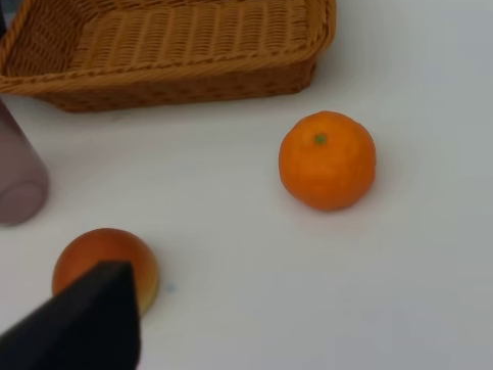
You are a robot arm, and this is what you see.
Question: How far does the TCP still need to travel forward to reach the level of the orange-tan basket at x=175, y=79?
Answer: Approximately 373 mm

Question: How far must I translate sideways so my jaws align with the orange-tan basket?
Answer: Left: 124 mm

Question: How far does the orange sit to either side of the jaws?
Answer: Left: 2 mm

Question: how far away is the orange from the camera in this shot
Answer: Approximately 423 mm

